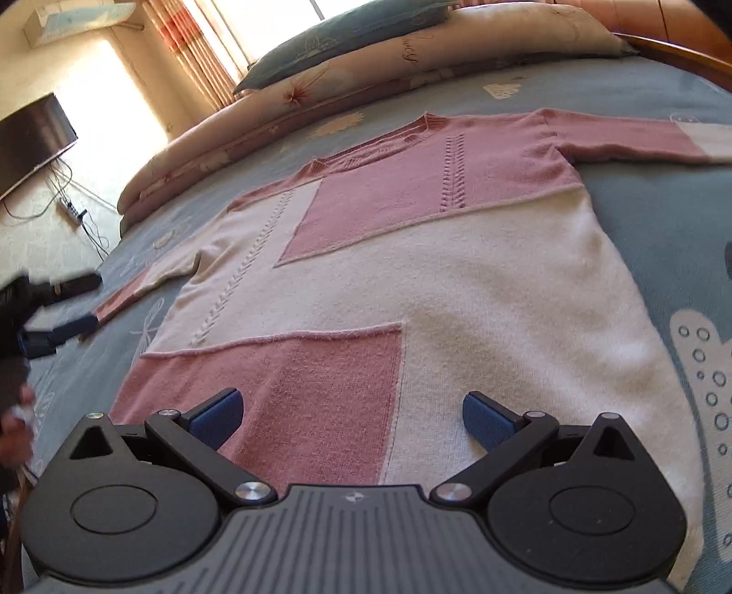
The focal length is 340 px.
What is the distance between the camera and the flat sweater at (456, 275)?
205 mm.
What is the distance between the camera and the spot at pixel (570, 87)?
392 mm.
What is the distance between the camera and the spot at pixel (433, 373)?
168 mm.
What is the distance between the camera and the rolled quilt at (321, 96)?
784 mm.
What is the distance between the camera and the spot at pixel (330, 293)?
250 mm.
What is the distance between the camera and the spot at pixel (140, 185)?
1121 mm.
